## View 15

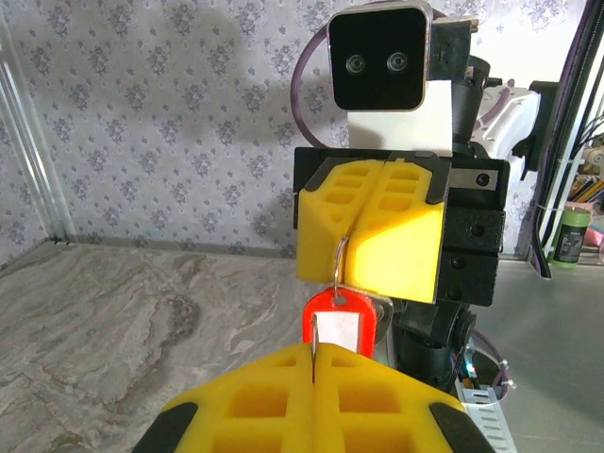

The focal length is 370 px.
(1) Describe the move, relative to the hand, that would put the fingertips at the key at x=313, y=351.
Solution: 0.0cm right, 1.0cm up, 0.6cm back
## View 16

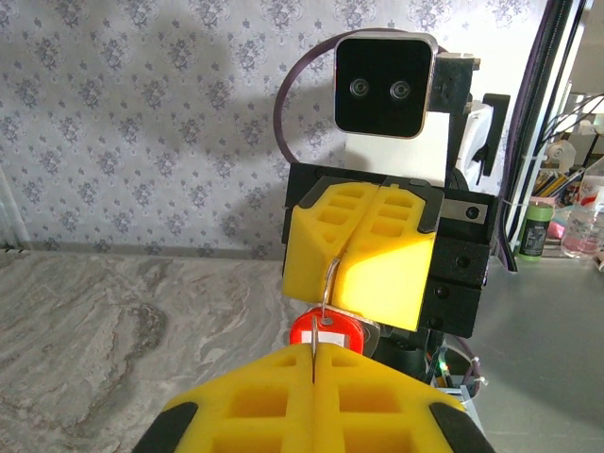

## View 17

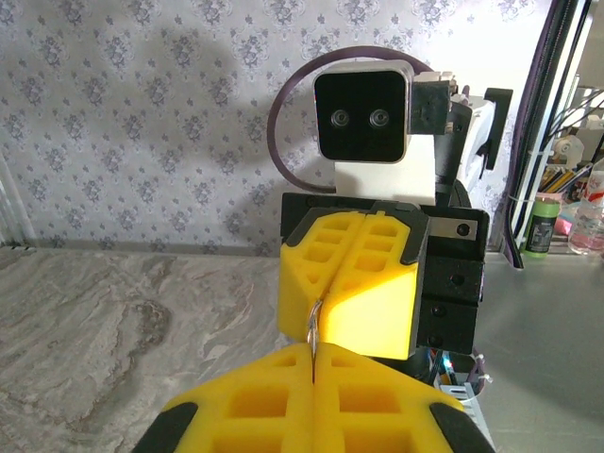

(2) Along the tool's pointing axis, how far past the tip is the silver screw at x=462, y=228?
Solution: 8.7cm
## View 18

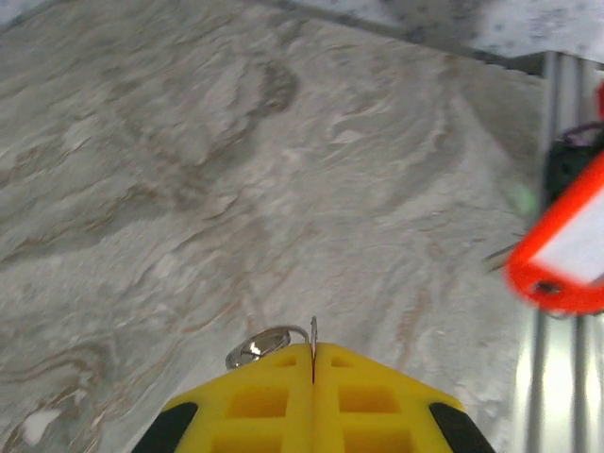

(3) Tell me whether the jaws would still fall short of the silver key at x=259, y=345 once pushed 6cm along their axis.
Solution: yes
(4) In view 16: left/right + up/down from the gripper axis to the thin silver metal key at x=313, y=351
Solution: 0.0cm right, 1.0cm up
